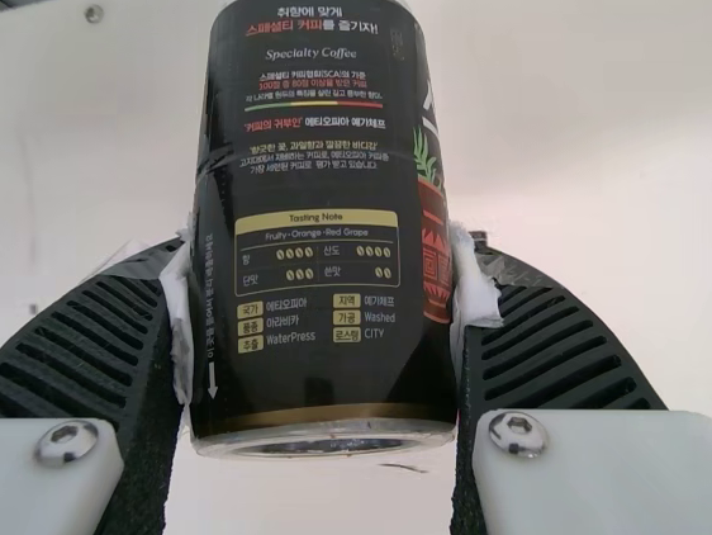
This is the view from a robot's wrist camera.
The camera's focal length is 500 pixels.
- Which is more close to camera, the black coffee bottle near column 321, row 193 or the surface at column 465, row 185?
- the black coffee bottle near column 321, row 193
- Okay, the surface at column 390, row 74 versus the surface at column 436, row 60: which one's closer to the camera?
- the surface at column 390, row 74
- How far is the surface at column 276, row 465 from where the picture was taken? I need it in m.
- 0.274 m
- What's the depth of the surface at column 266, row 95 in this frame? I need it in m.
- 0.102 m
